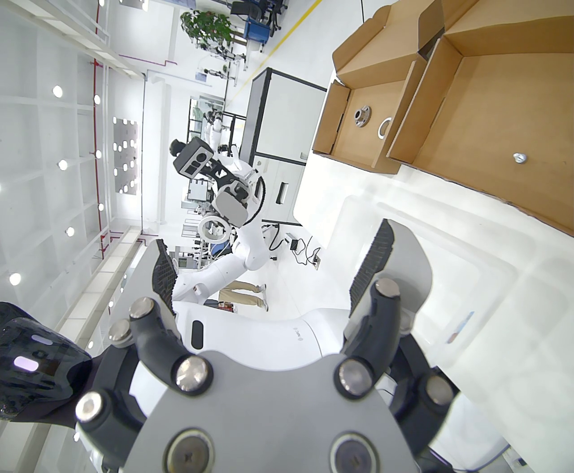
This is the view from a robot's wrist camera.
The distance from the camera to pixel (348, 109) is 66cm.
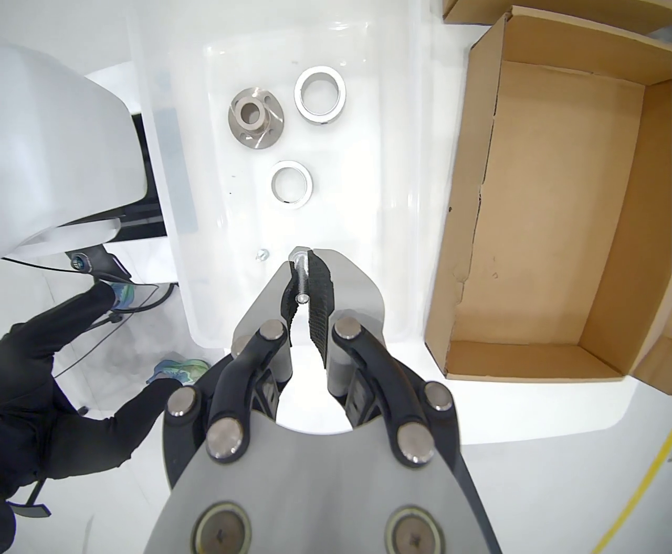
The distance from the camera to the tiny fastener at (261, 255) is 30cm.
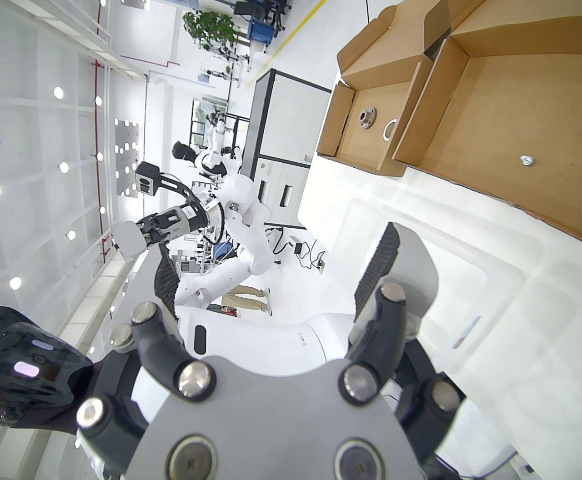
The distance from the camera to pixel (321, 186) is 80cm.
